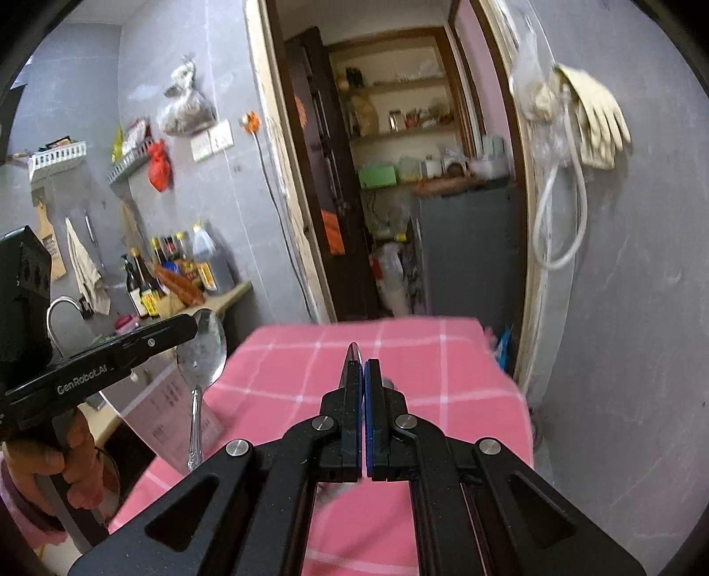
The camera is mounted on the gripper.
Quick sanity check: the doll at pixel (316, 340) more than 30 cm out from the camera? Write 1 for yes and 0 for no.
I can't tell, because I don't see any doll.
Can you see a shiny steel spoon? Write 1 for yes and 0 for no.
1
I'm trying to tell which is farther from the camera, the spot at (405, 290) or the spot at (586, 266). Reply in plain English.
Between the spot at (405, 290) and the spot at (586, 266), the object deeper in the scene is the spot at (405, 290).
